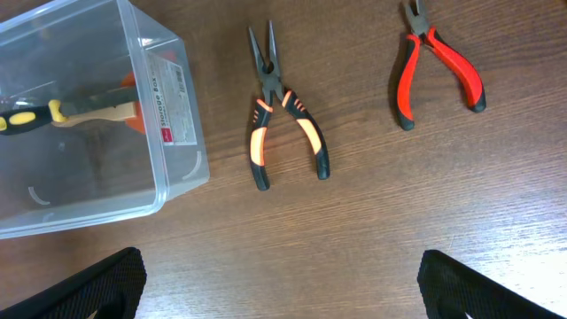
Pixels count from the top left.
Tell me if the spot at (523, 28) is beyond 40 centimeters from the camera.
No
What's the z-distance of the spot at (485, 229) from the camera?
Approx. 25.4 centimeters
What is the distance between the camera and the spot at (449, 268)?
Approx. 7.9 centimeters
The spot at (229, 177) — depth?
Approx. 31.4 centimeters
